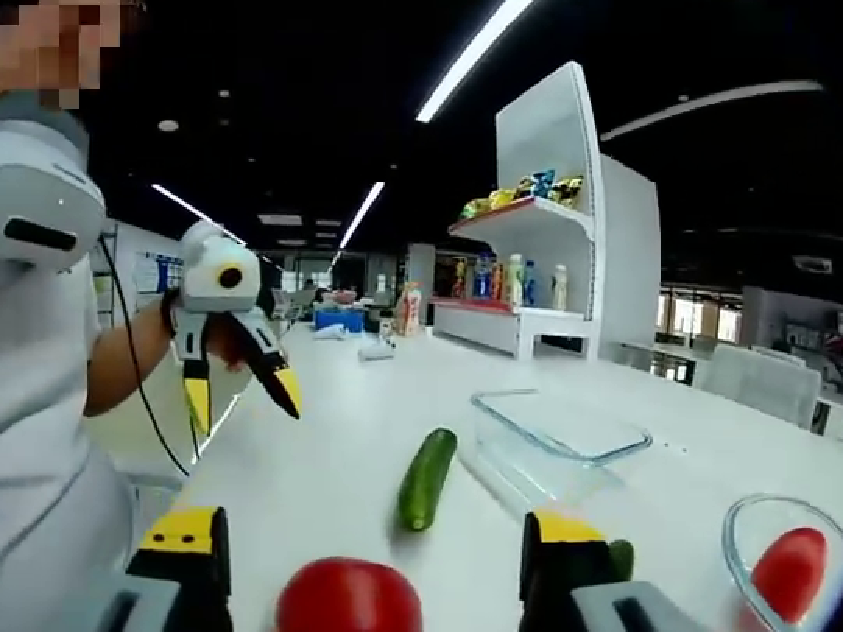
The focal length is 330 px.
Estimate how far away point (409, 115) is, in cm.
255.4
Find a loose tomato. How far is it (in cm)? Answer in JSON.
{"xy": [348, 623], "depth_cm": 9.0}
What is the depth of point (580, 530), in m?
0.079
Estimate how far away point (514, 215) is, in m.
1.041
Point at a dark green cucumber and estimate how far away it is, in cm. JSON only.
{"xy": [426, 478], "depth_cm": 23.7}
